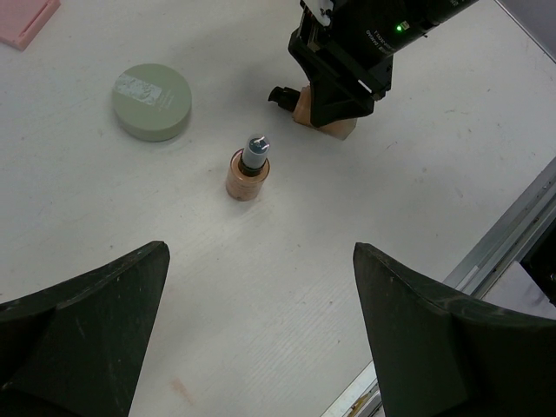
Input: Find the depth of the grey-green compact at (152,102). (in cm) Round it.
Output: 33
Input: What's the camera depth reading for the tiny brown bottle at (248,170)? (in cm) Round it.
Output: 30
Input: the depth at pixel (421,148)? (in cm) Round it.
Output: 42
Input: How distant is the tiny brown bottle at (248,170) from pixel (300,238)? (in cm) Round it.
Output: 10
